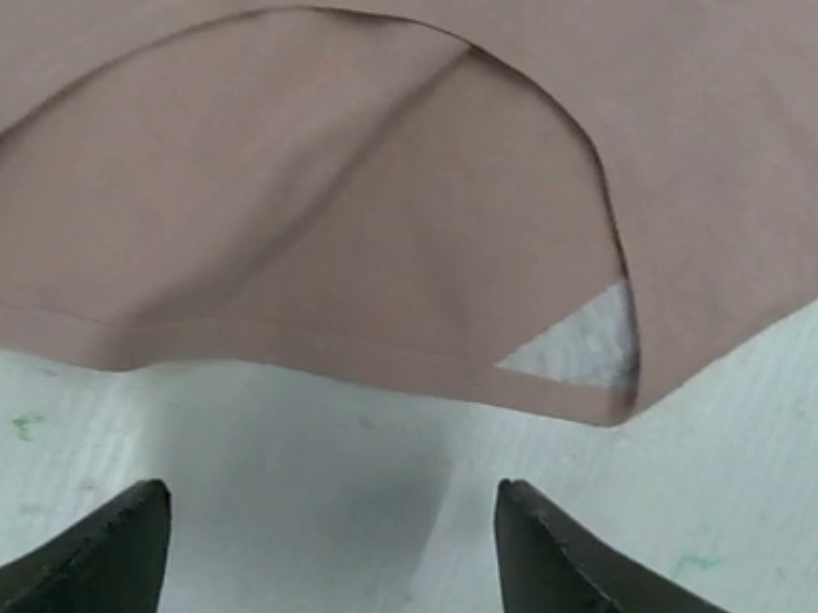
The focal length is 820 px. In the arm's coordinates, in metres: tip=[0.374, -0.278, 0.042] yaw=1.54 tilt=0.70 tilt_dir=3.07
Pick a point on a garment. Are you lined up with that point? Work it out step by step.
Garment: at (500, 125)
Spot straight below the gripper: (336, 459)
Gap right in the image ≈ 0.034 m
Gap up in the image ≈ 0.068 m
Image right, in the arm's axes = (cos(yaw), sin(yaw)) = (cos(1.54), sin(1.54)) = (0.031, 1.000)
Image up, in the arm's axes = (-sin(yaw), cos(yaw)) = (-1.000, 0.031)
Move = gap right * image right + gap up * image up = 0.034 * (0.031, 1.000) + 0.068 * (-1.000, 0.031) = (-0.067, 0.036) m
Target = tip + move = (0.374, -0.278) + (-0.067, 0.036) = (0.307, -0.242) m
Distance to move = sqrt((-0.067)^2 + 0.036^2) = 0.076 m
Lined up (within 0.02 m)? 0.076 >= 0.02, so no
